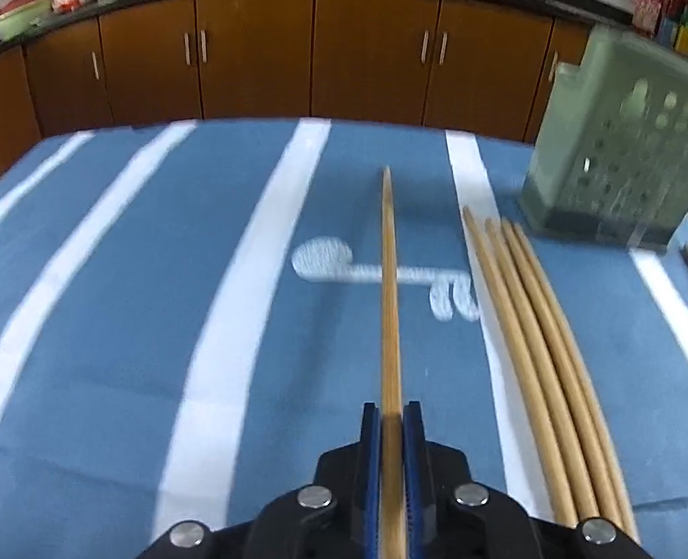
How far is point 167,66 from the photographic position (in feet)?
3.93

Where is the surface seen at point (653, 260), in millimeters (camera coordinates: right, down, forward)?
(231, -20, 248)

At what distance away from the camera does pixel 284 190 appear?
0.28 m

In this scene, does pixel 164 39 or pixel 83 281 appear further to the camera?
pixel 164 39

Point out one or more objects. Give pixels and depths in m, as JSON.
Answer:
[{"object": "green holder", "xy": [634, 160], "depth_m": 0.206}, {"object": "counter", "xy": [124, 315], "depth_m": 0.195}]

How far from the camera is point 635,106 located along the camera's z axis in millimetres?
179

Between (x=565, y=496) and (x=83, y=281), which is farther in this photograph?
(x=83, y=281)

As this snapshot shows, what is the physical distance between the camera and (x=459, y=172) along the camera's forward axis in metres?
0.31

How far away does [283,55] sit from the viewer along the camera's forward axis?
47.01 inches

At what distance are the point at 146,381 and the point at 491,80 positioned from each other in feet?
4.57

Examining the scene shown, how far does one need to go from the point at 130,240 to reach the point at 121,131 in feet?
0.69

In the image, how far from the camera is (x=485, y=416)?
15.9cm

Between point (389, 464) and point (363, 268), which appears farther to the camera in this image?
point (363, 268)

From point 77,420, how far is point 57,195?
8.94 inches

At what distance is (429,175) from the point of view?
304 mm

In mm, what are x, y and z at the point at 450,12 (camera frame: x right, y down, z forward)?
(302, -846, 1070)

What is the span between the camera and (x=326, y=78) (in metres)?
1.25

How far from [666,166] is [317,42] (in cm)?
121.4
